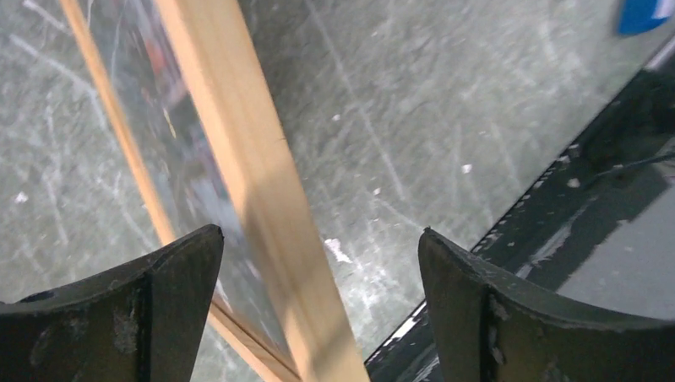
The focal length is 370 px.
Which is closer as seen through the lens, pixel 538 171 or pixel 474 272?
pixel 474 272

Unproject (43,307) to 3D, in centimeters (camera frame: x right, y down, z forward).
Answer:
(-5.3, 2.1, 6.5)

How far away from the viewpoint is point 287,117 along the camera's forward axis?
0.402m

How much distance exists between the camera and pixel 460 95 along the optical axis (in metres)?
0.407

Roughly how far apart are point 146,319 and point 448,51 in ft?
1.306

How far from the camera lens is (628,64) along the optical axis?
41.1cm

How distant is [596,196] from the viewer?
432 mm

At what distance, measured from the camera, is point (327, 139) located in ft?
1.339

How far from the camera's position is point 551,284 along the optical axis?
44.7 centimetres

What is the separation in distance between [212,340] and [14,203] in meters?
0.272

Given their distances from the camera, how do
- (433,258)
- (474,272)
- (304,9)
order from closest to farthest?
(474,272)
(433,258)
(304,9)

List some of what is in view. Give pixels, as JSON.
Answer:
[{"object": "frame rail", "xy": [247, 154]}]

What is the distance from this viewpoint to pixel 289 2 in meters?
0.382

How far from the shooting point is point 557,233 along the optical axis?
0.437 m

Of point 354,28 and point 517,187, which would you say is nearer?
point 354,28

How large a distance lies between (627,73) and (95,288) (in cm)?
53.1

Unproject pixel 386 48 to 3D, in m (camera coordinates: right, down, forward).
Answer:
(0.053, -0.155, 0.395)

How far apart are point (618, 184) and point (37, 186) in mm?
670
